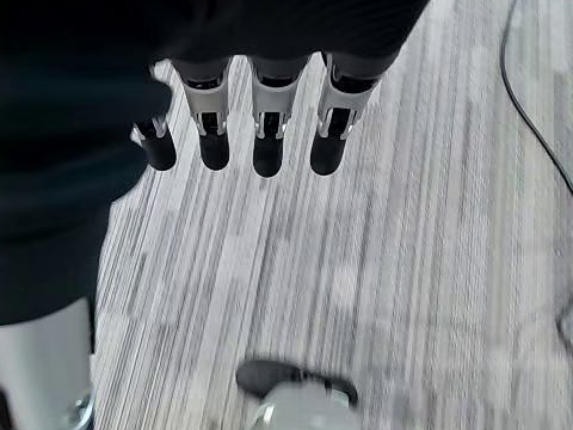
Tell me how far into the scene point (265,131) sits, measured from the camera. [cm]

It's roughly 19.0 centimetres from the lens.

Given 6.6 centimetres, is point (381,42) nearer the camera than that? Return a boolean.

False

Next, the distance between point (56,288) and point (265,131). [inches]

approx 5.8 inches

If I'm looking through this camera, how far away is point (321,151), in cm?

Roughly 18.5 centimetres from the viewpoint.

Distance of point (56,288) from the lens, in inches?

It's about 2.2 inches away.

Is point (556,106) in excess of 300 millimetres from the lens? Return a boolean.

True

